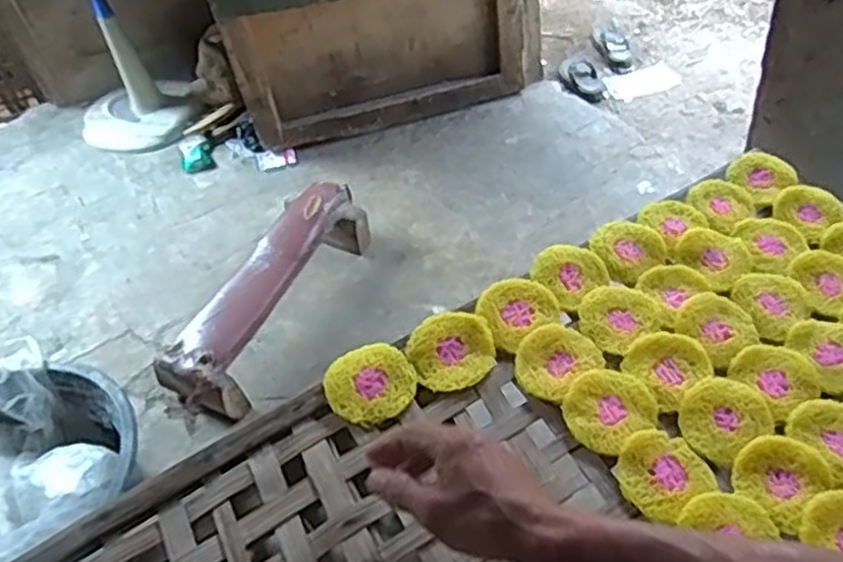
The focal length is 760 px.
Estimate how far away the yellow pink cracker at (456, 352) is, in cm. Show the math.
Endpoints: (405, 352), (496, 352)
Actual span ≈ 8.4 cm
Span in pixels = 496 − 405 = 91 px
Depth = focal length × actual span ÷ span in pixels = 760 × 8.4 ÷ 91 = 70.2 cm
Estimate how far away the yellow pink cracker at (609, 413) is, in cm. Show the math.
Endpoints: (572, 436), (643, 385)
Actual span ≈ 7.5 cm
Span in pixels = √((643 − 572)² + (436 − 385)²) = 87 px
Depth = focal length × actual span ÷ span in pixels = 760 × 7.5 ÷ 87 = 65.5 cm
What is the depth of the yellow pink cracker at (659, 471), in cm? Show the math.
Endpoints: (628, 441), (688, 502)
Actual span ≈ 6.9 cm
Span in pixels = √((688 − 628)² + (502 − 441)²) = 86 px
Depth = focal length × actual span ÷ span in pixels = 760 × 6.9 ÷ 86 = 61.0 cm
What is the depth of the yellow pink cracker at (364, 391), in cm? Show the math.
Endpoints: (322, 386), (418, 386)
Actual span ≈ 8.5 cm
Span in pixels = 418 − 322 = 96 px
Depth = focal length × actual span ÷ span in pixels = 760 × 8.5 ÷ 96 = 67.3 cm
